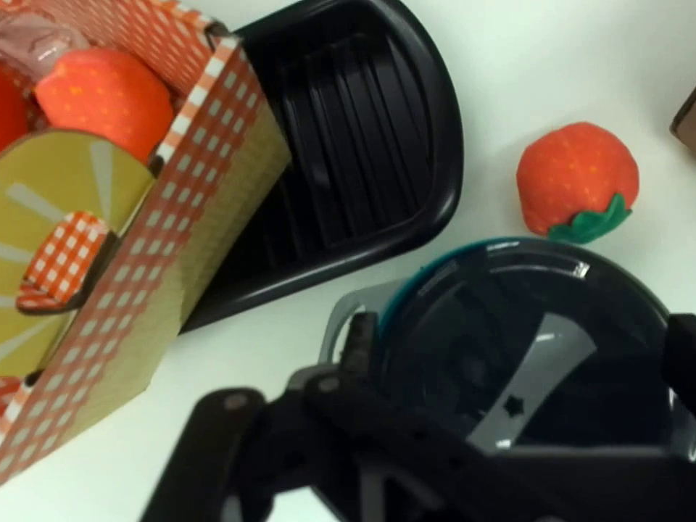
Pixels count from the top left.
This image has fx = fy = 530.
Compute the depth of the red strawberry at pixel 577,175 in camera coordinates. Give it in centimetres. A rough figure will do. Use a full sentence.
Answer:
Looking through the camera, the red strawberry at pixel 577,175 is about 23 centimeters away.
How wide is the red strawberry at pixel 577,175 where the fingers would close on it? Give it in centimetres. A rough figure will do. Use a full sentence.
Answer:
To grasp the red strawberry at pixel 577,175, the gripper must open about 5 centimeters.
Camera-to-dark lid at pixel 497,329 range? Give it in centimetres. A rough figure will do. Use a full sentence.
Answer:
The dark lid at pixel 497,329 sits 18 centimeters from the camera.
